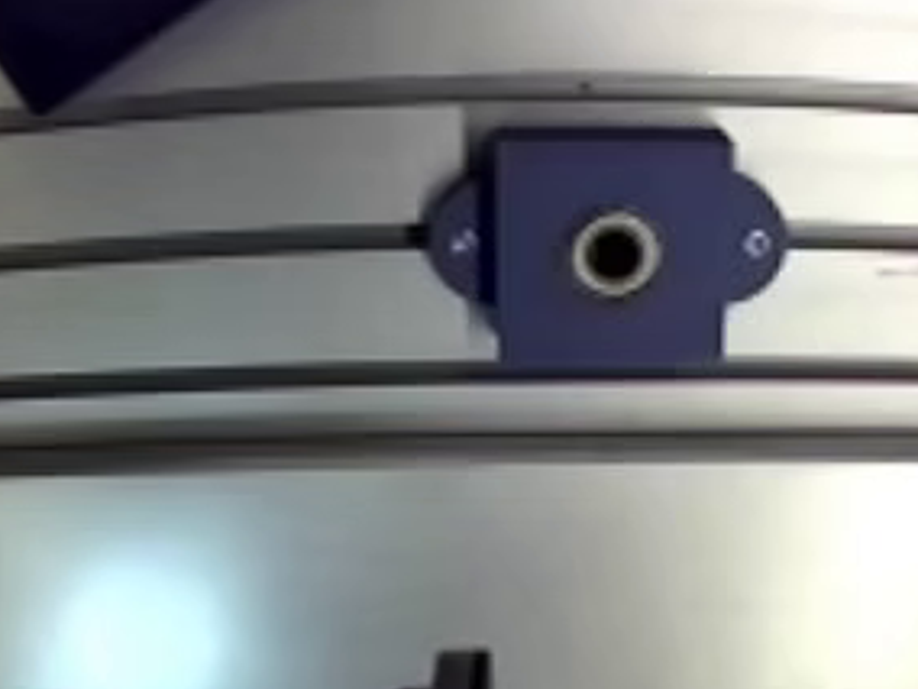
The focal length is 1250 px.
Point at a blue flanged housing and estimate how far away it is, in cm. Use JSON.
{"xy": [606, 231], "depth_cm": 38.6}
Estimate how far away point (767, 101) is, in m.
0.394
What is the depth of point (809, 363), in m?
0.441
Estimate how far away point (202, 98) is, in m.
0.385
